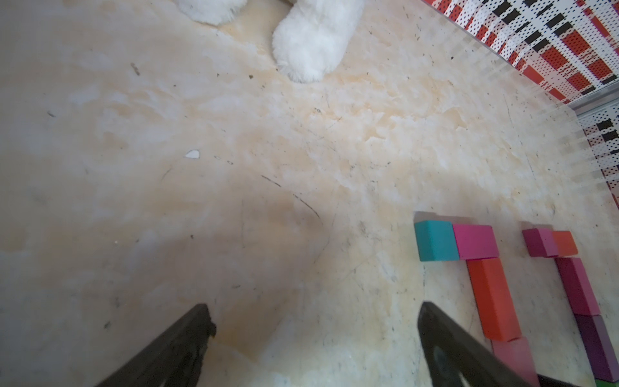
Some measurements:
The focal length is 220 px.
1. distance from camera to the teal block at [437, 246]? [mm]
I'd say 172 mm.
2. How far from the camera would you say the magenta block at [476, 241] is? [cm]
About 19.4 cm from the camera.
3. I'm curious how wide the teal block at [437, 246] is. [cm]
Around 3.2 cm, I'd say.
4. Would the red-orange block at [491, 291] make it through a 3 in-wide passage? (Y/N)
Y
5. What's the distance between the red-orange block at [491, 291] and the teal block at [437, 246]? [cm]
Around 6.6 cm, point to point.
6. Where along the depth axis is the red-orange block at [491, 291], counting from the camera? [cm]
18.4 cm from the camera.
